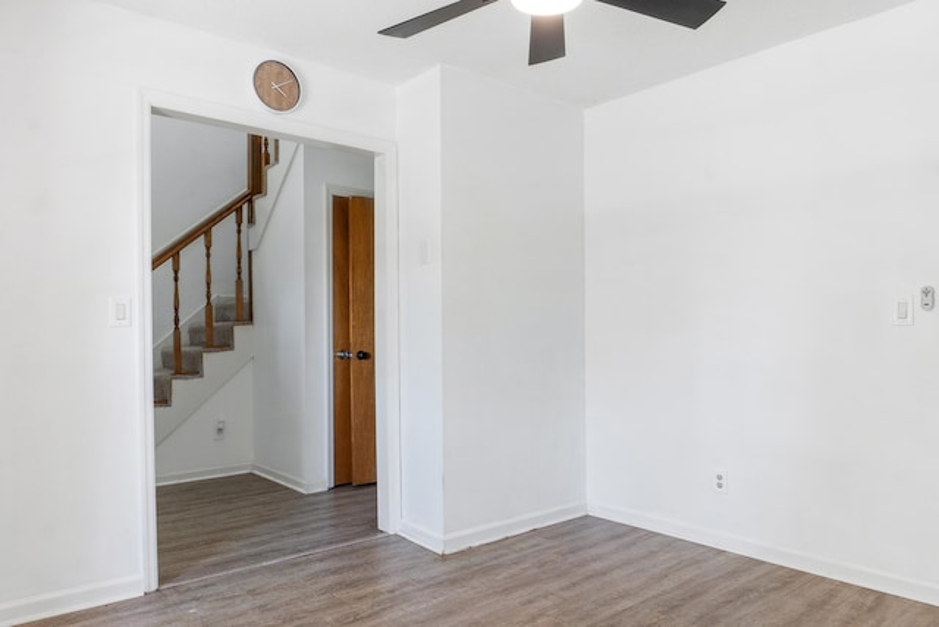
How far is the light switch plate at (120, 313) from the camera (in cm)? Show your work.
Endpoints: (120, 297), (120, 326)
True size ≈ 12.0 cm
Size in pixels = 326 - 297 = 29 px
Focal length ≈ 670 px
Distance = focal length · true size / size in pixels = 670 · 12.0 / 29 = 277.2 cm
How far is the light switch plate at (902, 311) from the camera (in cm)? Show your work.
Endpoints: (903, 297), (903, 325)
True size ≈ 11.4 cm
Size in pixels = 325 - 297 = 28 px
Distance = focal length · true size / size in pixels = 670 · 11.4 / 28 = 272.8 cm
